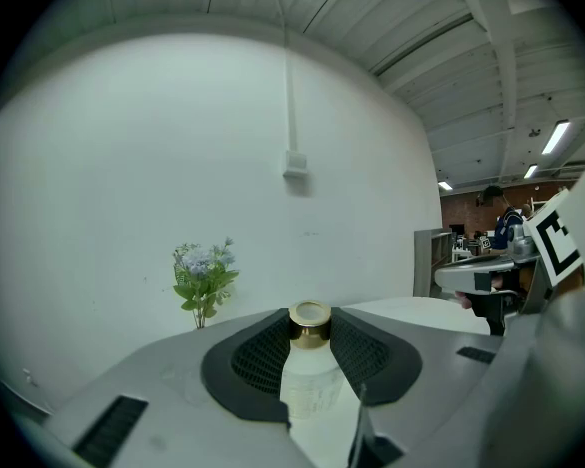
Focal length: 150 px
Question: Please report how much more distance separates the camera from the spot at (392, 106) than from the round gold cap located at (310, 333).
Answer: The spot at (392, 106) sits 82.0cm further back.

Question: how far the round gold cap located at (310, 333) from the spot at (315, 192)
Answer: roughly 53.7cm

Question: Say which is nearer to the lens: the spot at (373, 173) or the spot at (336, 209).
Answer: The spot at (336, 209) is nearer.

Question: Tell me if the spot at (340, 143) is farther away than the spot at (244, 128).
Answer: yep

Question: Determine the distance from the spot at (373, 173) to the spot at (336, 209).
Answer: About 36.0cm, straight-line.

